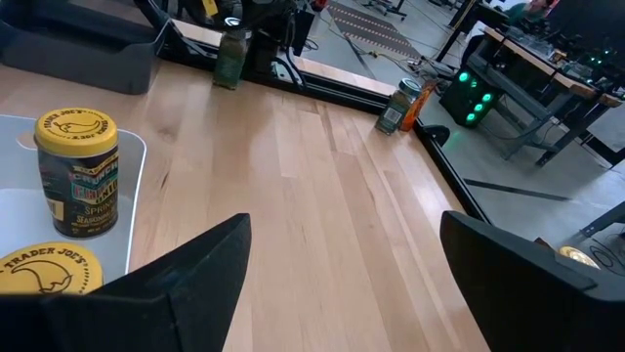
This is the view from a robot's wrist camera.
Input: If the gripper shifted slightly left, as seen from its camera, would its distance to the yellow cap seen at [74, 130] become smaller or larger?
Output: smaller
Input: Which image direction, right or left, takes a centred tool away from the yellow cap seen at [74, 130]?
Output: right
